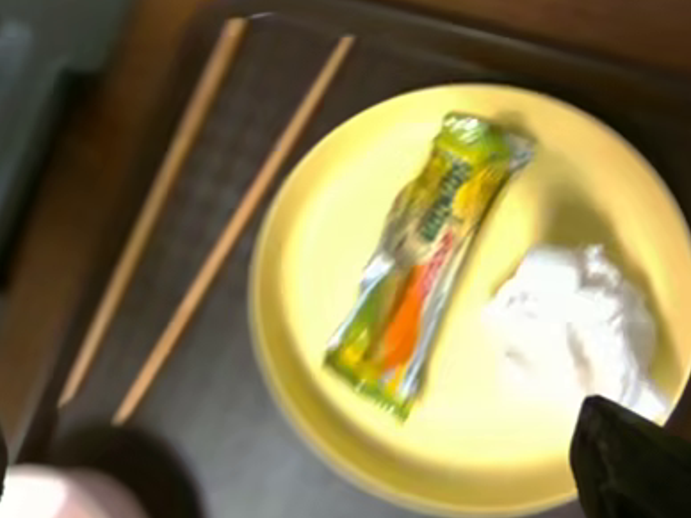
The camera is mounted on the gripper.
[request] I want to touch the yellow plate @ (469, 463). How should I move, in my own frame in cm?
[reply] Right: 8.5 centimetres, down: 12.5 centimetres, forward: 12.0 centimetres
